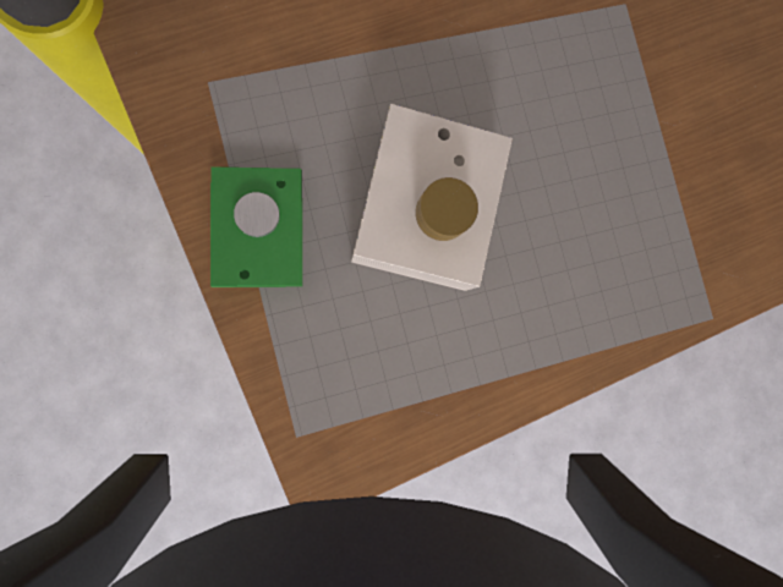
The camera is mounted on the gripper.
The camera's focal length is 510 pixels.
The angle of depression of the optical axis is 82°.
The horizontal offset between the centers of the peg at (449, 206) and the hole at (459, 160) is 5.0 centimetres.
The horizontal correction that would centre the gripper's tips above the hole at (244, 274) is 12.0 centimetres.
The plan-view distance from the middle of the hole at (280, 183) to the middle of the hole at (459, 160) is 15.9 centimetres.
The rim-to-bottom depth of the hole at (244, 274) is 0.5 centimetres.
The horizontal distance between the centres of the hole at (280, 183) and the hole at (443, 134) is 15.0 centimetres.
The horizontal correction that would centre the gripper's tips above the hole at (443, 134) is 22.4 centimetres.
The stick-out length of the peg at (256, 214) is 0.7 centimetres.
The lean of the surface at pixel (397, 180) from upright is 90°.
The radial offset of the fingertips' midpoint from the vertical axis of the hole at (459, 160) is 20.9 centimetres.
